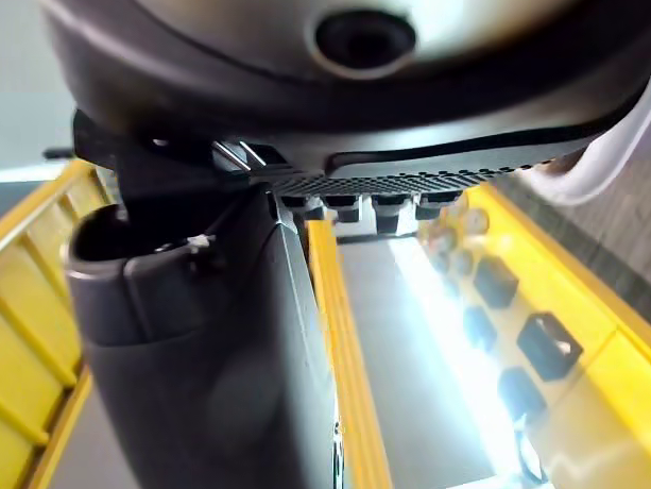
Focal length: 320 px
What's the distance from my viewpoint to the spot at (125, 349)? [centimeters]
5.3 cm
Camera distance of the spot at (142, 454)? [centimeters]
6.2 cm
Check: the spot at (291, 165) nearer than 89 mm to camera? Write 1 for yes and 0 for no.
1
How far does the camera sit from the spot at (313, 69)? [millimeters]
51 mm
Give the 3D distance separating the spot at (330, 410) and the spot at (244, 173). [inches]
3.4 in
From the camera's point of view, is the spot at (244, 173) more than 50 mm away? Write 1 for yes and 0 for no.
1
